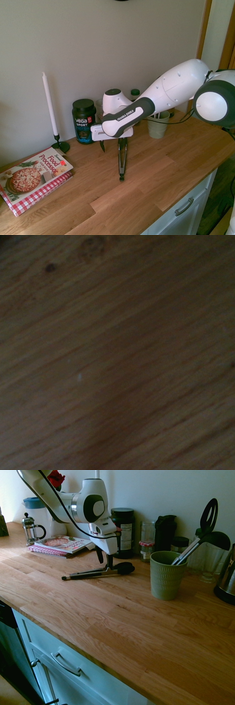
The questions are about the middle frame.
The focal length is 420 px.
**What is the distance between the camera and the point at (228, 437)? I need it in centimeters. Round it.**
I'd say 16cm.

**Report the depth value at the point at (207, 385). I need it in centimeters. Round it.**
17cm, roughly.

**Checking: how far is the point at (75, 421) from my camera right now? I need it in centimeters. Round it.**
That's 16cm.

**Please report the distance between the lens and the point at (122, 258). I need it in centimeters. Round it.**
The point at (122, 258) sits about 17cm away.

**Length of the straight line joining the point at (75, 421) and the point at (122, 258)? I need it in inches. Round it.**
About 3in apart.

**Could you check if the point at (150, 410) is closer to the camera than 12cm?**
no

